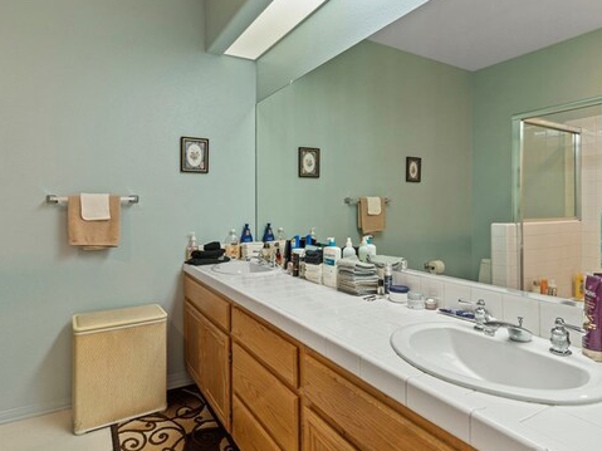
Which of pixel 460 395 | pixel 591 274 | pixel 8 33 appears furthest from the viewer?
pixel 8 33

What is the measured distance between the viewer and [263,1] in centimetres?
182

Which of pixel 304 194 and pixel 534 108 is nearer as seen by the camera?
pixel 534 108

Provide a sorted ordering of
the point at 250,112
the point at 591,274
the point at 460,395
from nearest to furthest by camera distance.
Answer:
the point at 460,395 < the point at 591,274 < the point at 250,112

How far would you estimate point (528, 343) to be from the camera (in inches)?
43.6

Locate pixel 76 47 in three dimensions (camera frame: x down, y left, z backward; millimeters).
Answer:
(-1068, 1347, -2041)

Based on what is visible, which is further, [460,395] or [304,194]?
[304,194]

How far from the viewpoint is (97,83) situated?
2103mm

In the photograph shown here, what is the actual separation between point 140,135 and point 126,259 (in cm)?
80

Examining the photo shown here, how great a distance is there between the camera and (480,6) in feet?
4.64

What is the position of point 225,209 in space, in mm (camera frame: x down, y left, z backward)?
(-120, 544, -2552)

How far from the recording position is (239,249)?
2518 mm

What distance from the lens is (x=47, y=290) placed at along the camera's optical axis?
203 cm

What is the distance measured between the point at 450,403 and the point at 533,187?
32.3 inches

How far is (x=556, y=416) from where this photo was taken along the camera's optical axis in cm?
74

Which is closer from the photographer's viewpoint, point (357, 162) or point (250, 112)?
point (357, 162)

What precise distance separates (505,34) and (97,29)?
7.15 feet

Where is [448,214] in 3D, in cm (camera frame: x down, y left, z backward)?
(-5, -59, -152)

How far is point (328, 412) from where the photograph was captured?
3.67 feet

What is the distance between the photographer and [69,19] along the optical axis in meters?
2.02

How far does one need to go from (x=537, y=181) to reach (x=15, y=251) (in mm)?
2487

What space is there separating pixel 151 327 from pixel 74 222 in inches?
29.3

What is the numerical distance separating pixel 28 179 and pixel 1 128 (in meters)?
0.30
